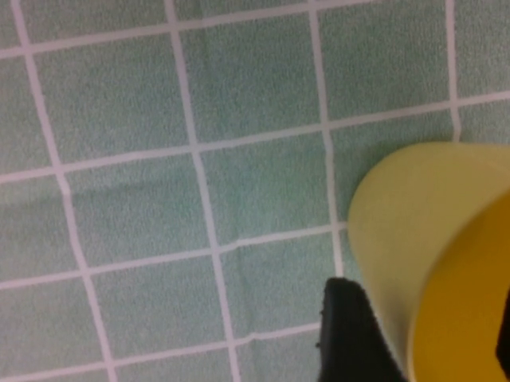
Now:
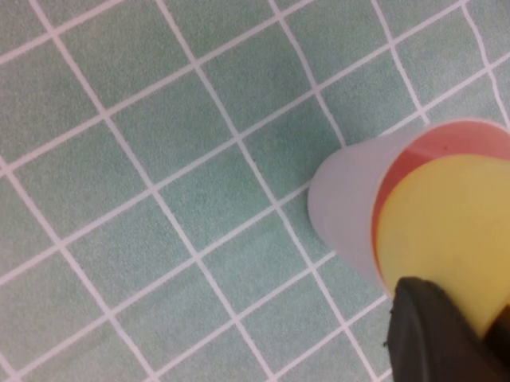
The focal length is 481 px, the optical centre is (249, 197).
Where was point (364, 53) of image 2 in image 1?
out of view
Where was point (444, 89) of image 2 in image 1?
out of view
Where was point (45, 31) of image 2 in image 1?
out of view
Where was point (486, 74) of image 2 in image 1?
out of view
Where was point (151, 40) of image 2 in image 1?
out of view
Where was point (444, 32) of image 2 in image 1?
out of view
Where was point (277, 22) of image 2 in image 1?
out of view
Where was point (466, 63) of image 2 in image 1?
out of view
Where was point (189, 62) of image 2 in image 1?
out of view
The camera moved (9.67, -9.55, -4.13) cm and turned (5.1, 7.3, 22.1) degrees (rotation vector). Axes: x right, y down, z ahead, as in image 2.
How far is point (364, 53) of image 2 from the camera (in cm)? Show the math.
Same point in image 1: out of view, so can't triangulate
Depth by eye ~ 23.7 cm
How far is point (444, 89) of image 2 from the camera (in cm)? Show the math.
Same point in image 1: out of view, so can't triangulate
Depth by eye ~ 24.8 cm
